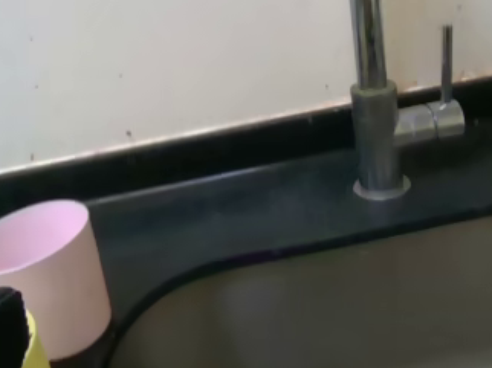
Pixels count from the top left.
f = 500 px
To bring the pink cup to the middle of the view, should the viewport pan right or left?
left
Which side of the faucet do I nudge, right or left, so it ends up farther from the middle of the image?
left
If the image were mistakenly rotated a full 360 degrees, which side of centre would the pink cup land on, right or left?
left
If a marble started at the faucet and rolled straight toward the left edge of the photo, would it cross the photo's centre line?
yes
